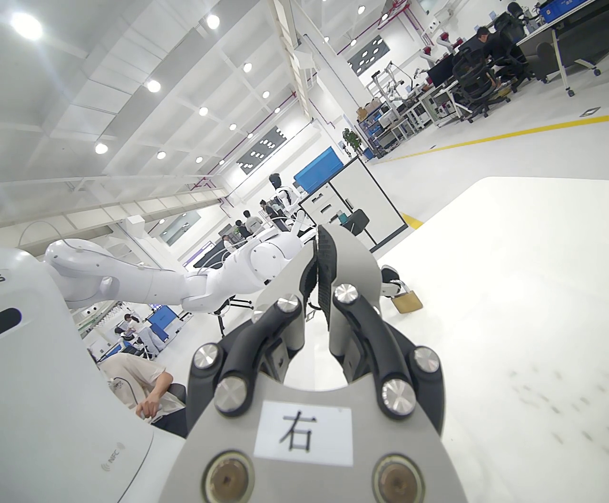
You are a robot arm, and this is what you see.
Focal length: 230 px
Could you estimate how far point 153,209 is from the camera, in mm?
5294 mm.
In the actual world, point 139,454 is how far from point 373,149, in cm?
660.9 cm.
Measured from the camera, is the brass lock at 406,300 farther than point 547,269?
Yes.
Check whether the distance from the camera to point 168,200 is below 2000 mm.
No.
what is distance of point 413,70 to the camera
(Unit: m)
5.566 m.
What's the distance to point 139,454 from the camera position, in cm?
29.5 cm.
